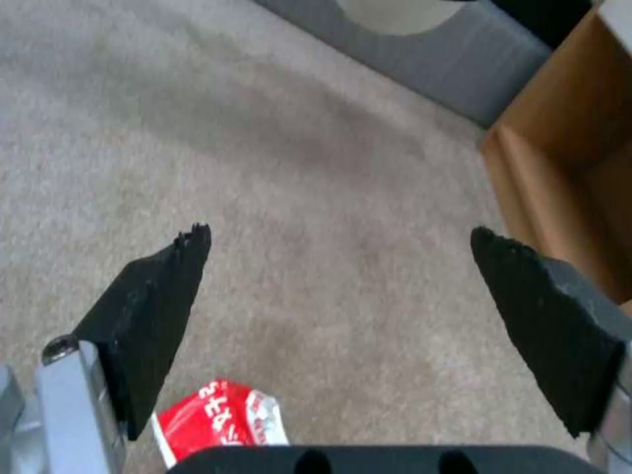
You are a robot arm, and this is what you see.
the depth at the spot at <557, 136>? 75 cm
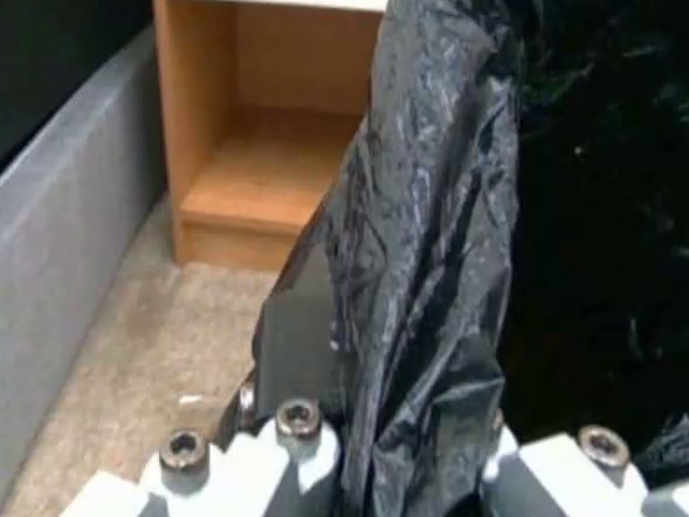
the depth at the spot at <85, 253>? 64 cm
